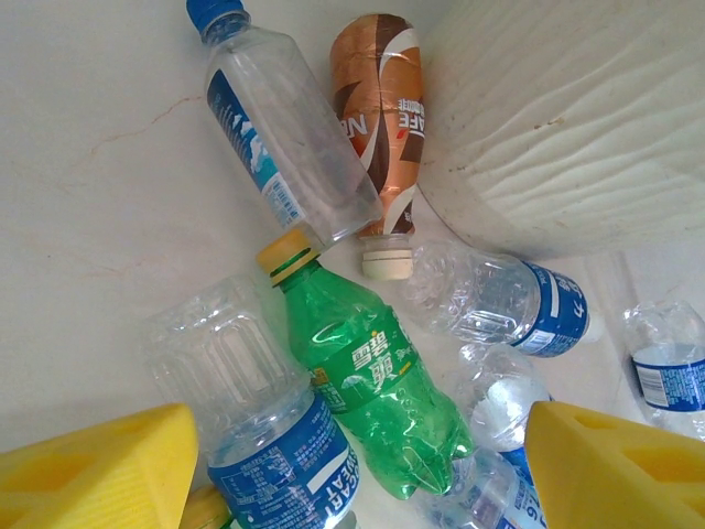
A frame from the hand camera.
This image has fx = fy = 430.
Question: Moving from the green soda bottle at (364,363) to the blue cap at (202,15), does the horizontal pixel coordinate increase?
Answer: No.

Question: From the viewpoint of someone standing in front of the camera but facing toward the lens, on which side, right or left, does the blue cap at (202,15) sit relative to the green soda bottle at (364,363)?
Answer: Right.

